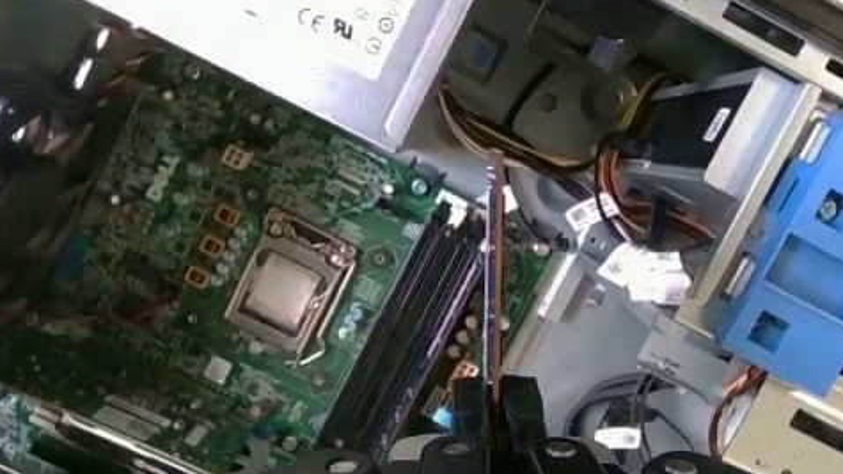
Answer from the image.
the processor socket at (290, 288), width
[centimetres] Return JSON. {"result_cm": 5.0}
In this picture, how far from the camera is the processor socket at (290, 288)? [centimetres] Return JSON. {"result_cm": 37.0}
